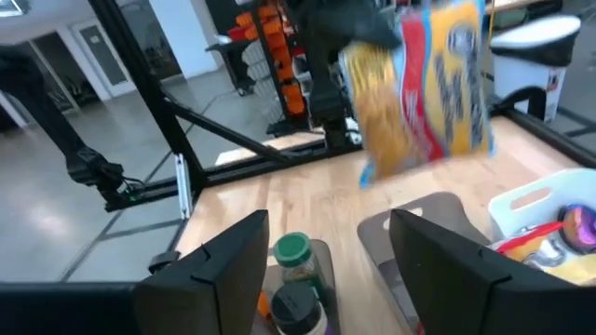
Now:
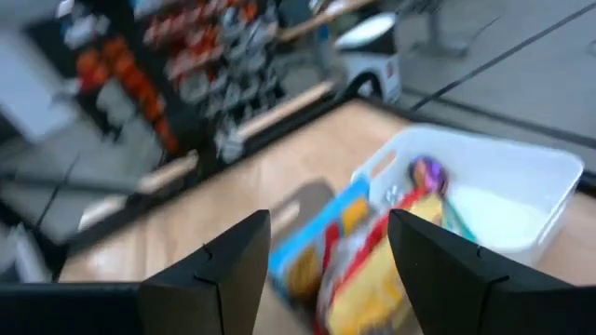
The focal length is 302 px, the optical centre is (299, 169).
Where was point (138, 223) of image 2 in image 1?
[261, 179]
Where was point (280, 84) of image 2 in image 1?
hidden
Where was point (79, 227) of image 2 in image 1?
[216, 164]
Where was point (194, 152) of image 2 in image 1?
[326, 128]
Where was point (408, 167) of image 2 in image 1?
[558, 211]
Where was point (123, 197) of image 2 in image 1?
[258, 151]
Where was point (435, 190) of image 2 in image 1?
[591, 247]
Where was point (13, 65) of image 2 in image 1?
[188, 12]
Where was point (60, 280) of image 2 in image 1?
[199, 201]
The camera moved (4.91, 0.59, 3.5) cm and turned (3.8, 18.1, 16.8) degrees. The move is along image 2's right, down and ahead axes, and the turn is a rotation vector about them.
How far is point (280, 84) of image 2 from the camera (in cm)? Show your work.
Match in image 1: hidden, so can't triangulate
Depth by eye ≈ 232.7 cm
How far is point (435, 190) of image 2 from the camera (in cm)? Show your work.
Match in image 1: (591, 247)
Lens distortion: small
Without the rotation = (591, 247) rotated by (-3.8, -18.1, -16.8) degrees = (458, 191)
Parallax in x = 458 − 435 = 23 px
Pixels from centre = 458 − 299 = 159 px
Depth = (focal length × move right − pixels from centre × move ahead) / parallax = (302 × 4.91 − 159 × 3.5) / 23 = (1482.82 − 556.5) / 23 = 926.32 / 23 = 40.3 cm
